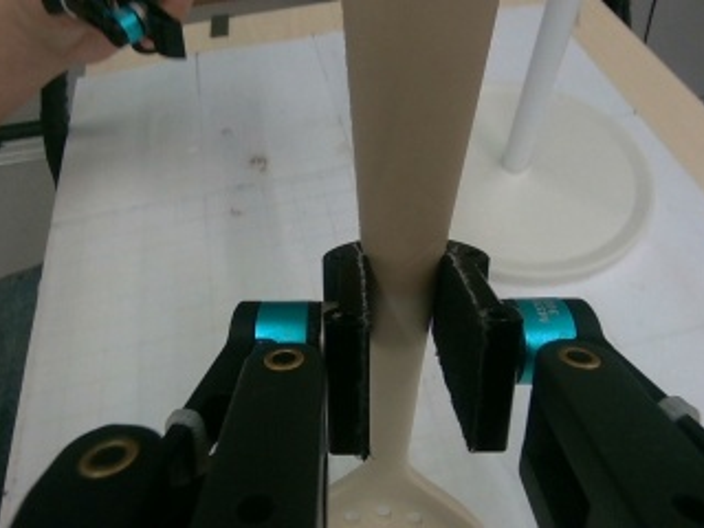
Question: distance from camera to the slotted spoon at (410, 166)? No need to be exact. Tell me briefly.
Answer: Its depth is about 76 millimeters.

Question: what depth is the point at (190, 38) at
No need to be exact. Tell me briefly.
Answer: It's about 539 millimeters away.

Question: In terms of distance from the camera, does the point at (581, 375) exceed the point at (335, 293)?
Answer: Nope

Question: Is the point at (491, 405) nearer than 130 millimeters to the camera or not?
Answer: Yep

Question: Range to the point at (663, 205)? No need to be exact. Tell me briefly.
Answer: 361 millimeters, roughly.

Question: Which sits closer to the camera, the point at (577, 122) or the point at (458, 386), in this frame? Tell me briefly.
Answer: That would be the point at (458, 386).

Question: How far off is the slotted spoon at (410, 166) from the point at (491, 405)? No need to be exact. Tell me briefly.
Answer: I'd say 41 millimeters.

